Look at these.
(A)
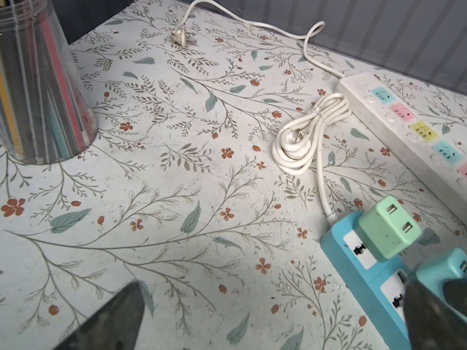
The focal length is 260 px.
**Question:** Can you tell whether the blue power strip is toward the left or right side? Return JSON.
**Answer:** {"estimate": "right"}

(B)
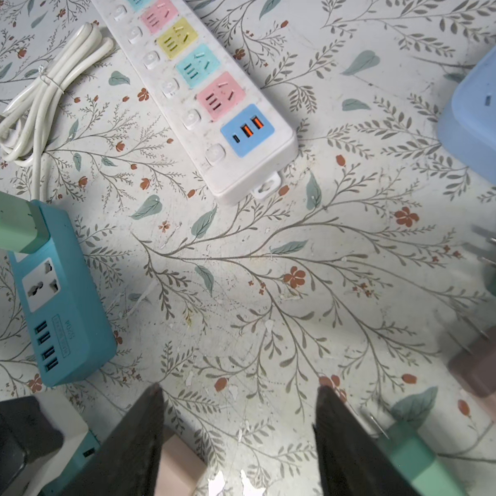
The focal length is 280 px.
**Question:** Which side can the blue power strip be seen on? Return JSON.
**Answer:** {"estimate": "left"}

